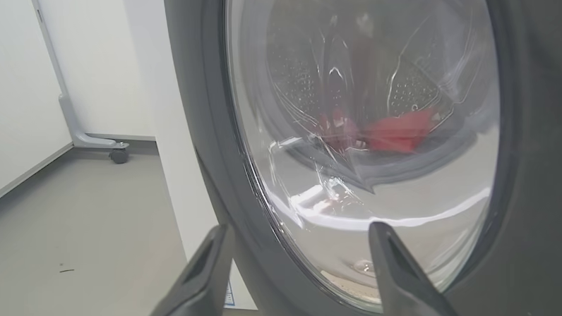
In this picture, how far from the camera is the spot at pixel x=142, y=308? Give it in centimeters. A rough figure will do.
Close to 55 cm.
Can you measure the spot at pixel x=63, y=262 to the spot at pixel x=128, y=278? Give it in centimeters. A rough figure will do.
roughly 12 cm
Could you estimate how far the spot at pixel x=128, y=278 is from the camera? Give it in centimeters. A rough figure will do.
Somewhere near 59 cm.
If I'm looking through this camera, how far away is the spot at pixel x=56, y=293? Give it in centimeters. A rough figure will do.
The spot at pixel x=56, y=293 sits about 54 cm away.
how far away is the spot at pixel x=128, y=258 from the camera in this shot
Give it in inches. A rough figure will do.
25 in, roughly.
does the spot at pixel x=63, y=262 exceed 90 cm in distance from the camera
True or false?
False.
